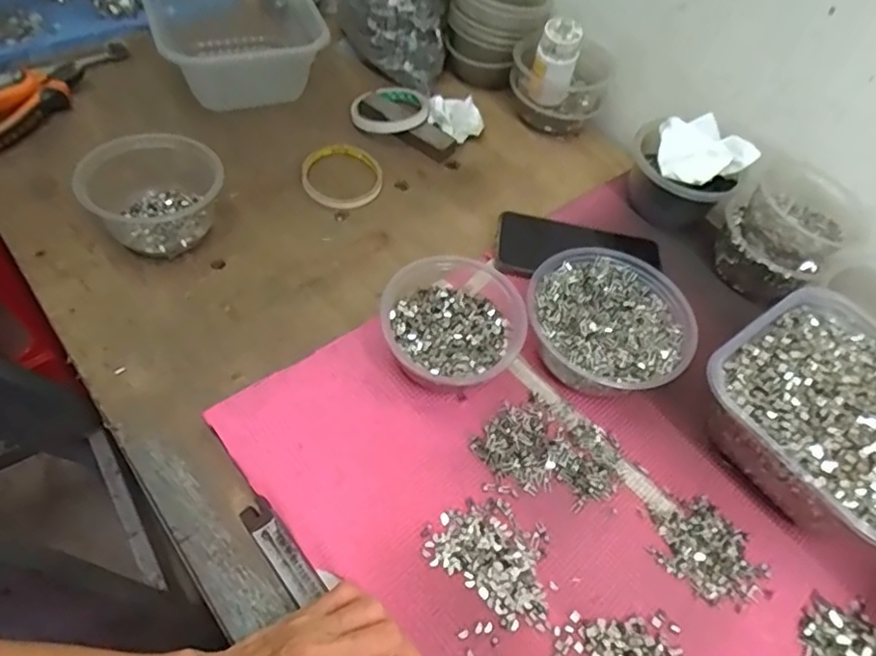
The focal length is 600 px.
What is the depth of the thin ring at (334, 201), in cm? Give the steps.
Edges: (300, 177), (383, 177)
True size ≈ 8.6 cm
Apparent size = 383 − 300 = 83 px
Distance from the camera = focal length × true size ÷ apparent size = 600 × 8.6 ÷ 83 = 62.2 cm
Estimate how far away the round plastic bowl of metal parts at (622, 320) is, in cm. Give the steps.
Edges: (528, 319), (695, 319)
True size ≈ 14.0 cm
Apparent size = 695 − 528 = 167 px
Distance from the camera = focal length × true size ÷ apparent size = 600 × 14.0 ÷ 167 = 50.3 cm
